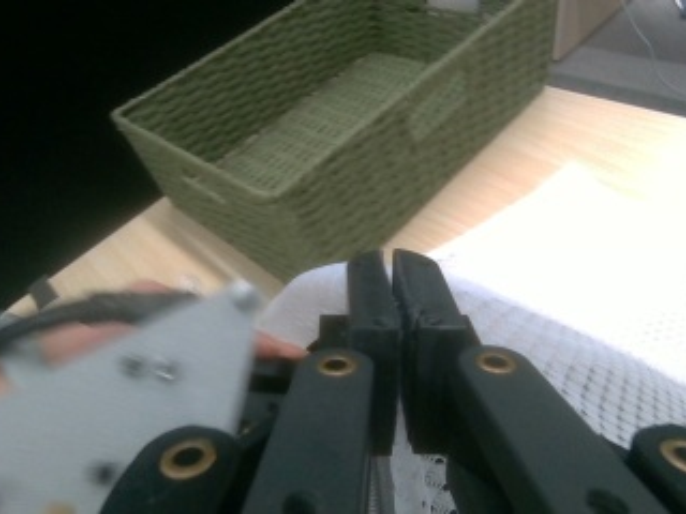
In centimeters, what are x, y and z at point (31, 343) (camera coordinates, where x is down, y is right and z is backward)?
(2.3, -8.4, -12.4)

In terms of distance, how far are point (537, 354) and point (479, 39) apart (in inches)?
10.49

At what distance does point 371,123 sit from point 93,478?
304mm

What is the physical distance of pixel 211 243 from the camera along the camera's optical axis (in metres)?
0.476

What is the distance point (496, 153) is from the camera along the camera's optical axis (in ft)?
1.539

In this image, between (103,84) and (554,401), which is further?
(103,84)

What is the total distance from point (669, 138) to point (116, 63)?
67.6 cm

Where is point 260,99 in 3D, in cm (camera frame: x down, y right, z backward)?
(-19.0, -9.9, -56.0)

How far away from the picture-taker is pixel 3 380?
0.123 meters

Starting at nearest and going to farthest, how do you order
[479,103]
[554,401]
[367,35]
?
[554,401]
[479,103]
[367,35]

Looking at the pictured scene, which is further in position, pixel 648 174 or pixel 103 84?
pixel 103 84

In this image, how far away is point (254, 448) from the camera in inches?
2.41

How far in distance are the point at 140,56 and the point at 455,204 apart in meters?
0.514

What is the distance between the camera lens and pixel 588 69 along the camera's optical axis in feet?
5.417

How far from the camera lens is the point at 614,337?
1.047 ft

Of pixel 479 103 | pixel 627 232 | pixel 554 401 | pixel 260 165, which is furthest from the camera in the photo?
pixel 260 165

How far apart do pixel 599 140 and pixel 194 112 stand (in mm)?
417

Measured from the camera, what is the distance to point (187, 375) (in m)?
0.100

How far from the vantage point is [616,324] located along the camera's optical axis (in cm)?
32.5

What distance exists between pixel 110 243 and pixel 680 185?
0.559 meters

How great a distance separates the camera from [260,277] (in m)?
0.430

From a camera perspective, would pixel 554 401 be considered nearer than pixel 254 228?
Yes

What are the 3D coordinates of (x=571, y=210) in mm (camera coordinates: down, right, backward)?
(-40, 197, -400)
